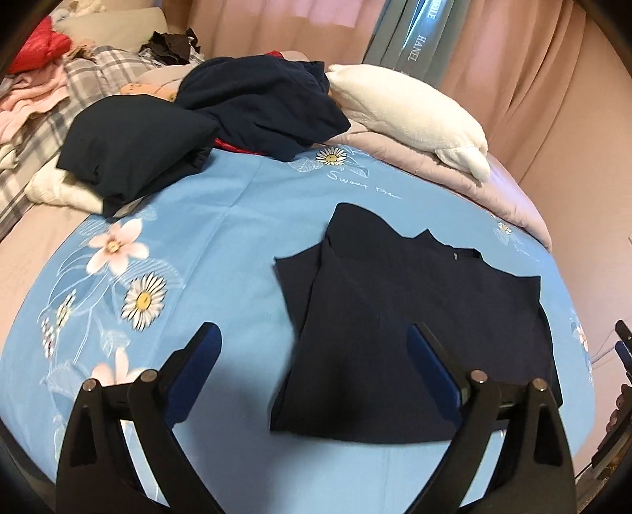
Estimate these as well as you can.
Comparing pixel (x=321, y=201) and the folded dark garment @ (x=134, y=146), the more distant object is pixel (x=321, y=201).
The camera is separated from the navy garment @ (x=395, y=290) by 12.1 inches.
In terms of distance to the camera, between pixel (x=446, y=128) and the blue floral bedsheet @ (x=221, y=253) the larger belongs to pixel (x=446, y=128).
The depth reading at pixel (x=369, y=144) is 23.2 inches.
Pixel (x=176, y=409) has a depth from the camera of 2.5 inches.
